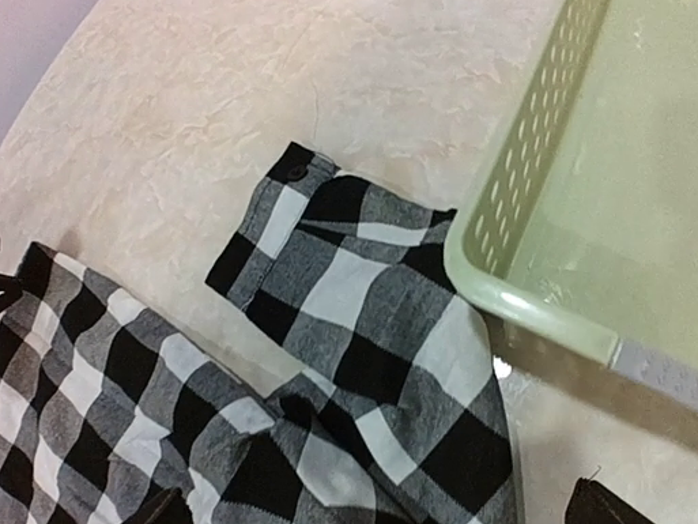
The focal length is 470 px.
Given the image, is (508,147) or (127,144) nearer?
(508,147)

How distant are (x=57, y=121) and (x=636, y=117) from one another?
0.546 m

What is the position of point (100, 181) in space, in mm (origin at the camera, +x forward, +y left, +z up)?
(367, 220, 72)

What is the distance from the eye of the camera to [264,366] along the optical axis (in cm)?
25.4

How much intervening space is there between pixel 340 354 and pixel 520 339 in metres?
0.088

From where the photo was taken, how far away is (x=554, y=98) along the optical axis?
0.202 m

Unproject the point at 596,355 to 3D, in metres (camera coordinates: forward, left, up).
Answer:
(0.124, -0.074, -0.028)

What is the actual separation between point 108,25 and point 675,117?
23.56 inches

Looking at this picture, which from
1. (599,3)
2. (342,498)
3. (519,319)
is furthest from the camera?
(599,3)

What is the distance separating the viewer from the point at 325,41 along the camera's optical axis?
322mm

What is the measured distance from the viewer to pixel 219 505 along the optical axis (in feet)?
0.649

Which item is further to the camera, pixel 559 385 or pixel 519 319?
pixel 559 385

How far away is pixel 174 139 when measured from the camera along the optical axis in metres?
0.345

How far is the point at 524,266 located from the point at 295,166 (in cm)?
14.5

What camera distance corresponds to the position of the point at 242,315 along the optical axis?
10.59 inches

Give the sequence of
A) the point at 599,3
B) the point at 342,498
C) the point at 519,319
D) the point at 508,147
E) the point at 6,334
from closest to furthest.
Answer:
the point at 519,319
the point at 508,147
the point at 342,498
the point at 599,3
the point at 6,334

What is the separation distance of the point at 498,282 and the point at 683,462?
0.140 meters

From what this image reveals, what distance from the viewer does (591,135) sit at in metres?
0.227

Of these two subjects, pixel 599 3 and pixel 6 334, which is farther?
pixel 6 334

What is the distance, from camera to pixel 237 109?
12.97 inches

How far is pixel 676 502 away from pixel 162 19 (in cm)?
58.1

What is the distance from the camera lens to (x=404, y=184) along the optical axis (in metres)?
0.259

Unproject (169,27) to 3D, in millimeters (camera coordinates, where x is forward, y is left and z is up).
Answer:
(415, 187, 242)
